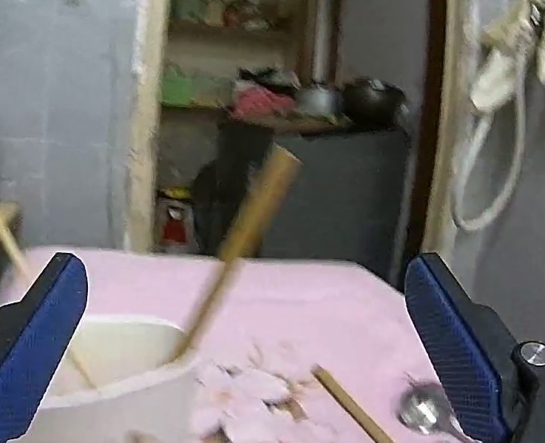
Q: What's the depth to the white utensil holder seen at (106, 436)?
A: 166 millimetres
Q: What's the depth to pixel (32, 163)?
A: 735 millimetres
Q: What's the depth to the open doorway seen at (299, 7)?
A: 2025 millimetres
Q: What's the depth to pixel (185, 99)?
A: 1892 millimetres
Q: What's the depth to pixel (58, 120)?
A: 730 millimetres
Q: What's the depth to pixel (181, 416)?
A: 195 millimetres
